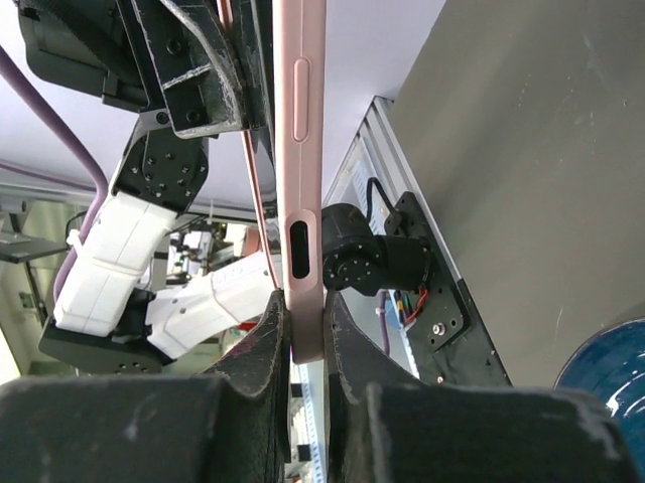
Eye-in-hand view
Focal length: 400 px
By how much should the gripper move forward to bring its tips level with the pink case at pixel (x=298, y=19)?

0.007 m

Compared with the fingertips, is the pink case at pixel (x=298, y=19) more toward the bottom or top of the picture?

Top

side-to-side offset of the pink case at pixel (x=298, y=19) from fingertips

Left by 0.001 m

